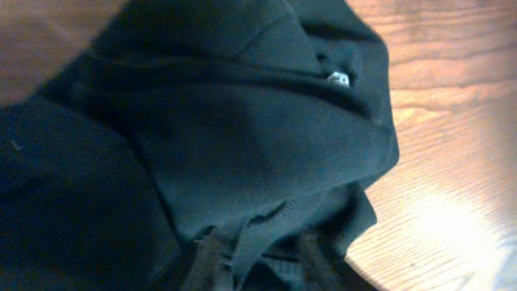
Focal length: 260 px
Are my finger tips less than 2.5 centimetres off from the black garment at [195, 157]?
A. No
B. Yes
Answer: A
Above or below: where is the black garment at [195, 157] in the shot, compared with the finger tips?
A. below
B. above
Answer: B
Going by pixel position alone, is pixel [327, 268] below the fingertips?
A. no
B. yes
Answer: B
